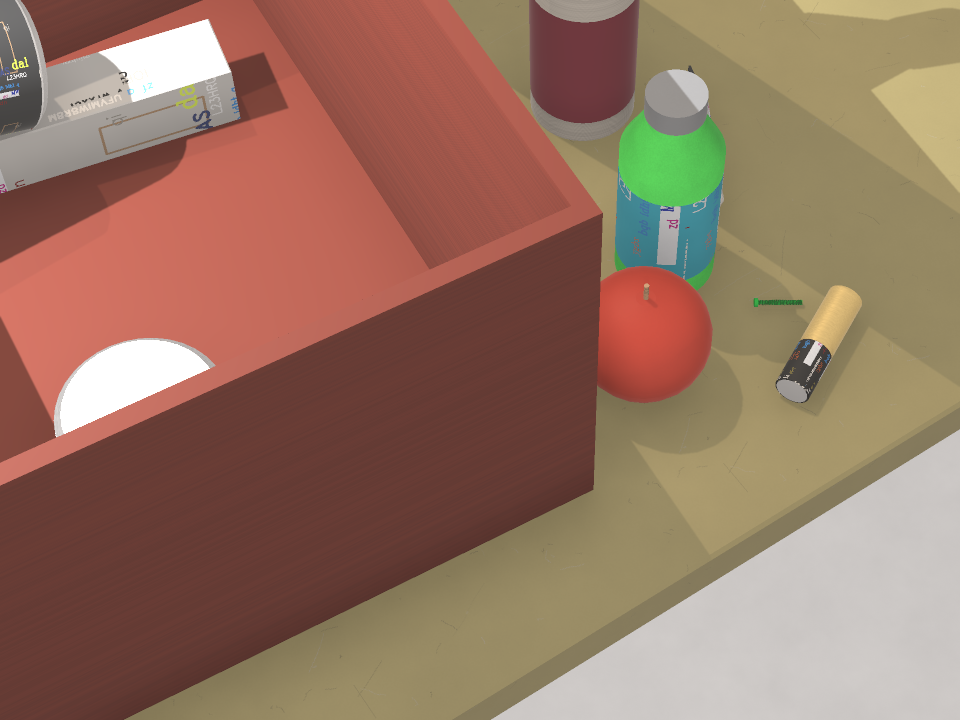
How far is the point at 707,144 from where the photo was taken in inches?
38.44

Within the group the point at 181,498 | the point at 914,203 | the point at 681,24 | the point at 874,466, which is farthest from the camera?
the point at 681,24

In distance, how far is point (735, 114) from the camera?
1124 millimetres

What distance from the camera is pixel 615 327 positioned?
97.8 centimetres

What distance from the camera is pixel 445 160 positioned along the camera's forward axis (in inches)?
37.50

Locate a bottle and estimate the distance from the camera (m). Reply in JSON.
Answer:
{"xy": [670, 181], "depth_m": 0.978}

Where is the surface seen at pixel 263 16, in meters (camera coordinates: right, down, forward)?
(-0.124, -0.197, 1.171)

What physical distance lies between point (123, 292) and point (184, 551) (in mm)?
252

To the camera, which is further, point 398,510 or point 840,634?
point 840,634

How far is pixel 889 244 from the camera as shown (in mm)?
1072

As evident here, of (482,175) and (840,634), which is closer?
(482,175)

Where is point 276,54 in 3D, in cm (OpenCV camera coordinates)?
(-11.5, -17.3, 115.4)

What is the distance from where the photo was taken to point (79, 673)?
2.898ft

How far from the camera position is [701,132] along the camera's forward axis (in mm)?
971

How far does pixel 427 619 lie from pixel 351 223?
237mm

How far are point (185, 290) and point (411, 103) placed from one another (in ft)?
0.588

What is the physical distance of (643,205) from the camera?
998mm

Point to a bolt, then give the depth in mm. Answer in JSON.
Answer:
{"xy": [777, 302], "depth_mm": 1050}

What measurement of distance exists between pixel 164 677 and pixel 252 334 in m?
0.202
